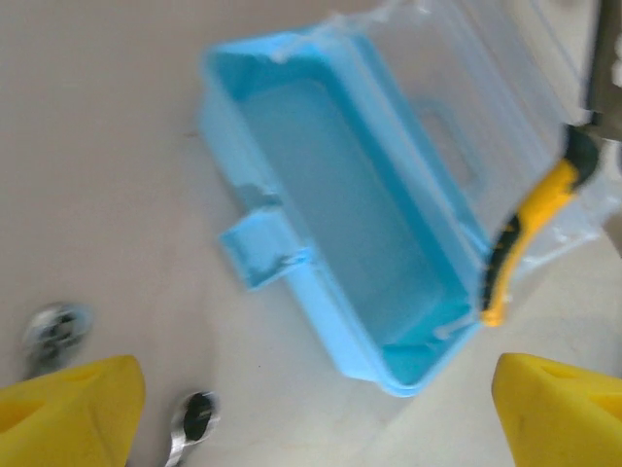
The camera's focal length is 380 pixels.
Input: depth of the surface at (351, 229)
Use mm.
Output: 341 millimeters.
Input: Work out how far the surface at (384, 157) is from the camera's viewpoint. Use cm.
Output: It's roughly 35.7 centimeters from the lens.
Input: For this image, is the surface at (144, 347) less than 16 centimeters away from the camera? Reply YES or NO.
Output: NO
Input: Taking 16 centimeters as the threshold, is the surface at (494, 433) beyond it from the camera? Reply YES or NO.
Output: YES
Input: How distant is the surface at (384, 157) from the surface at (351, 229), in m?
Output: 0.077 meters
